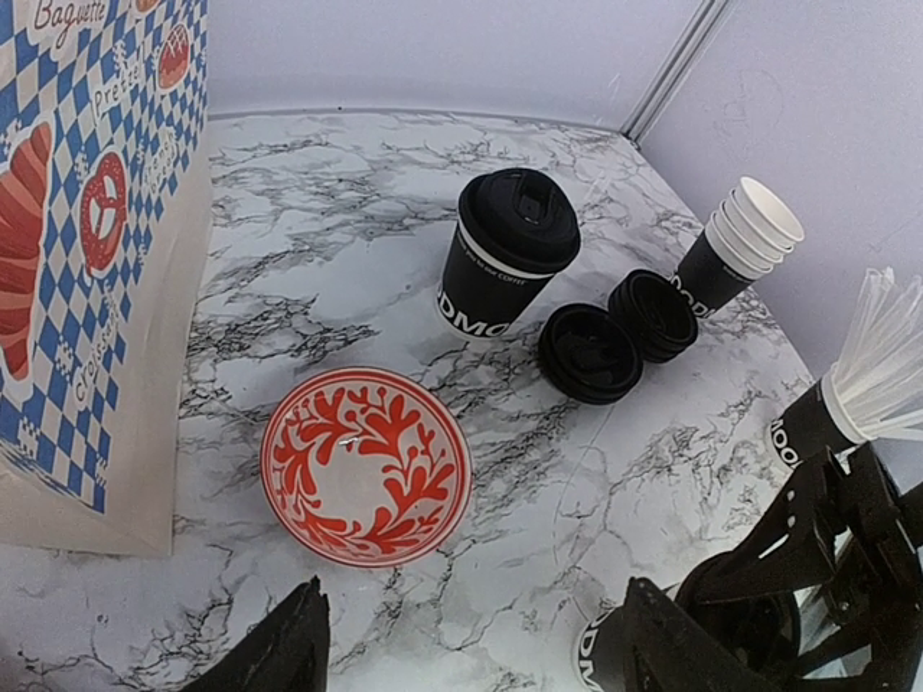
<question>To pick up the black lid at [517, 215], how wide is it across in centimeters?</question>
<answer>Around 8.5cm, I'd say.</answer>
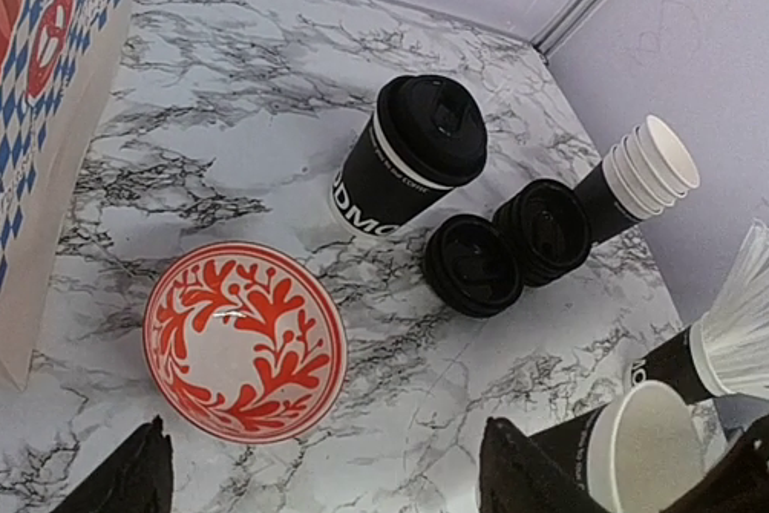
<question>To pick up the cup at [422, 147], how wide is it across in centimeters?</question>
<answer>Around 7.6cm, I'd say.</answer>
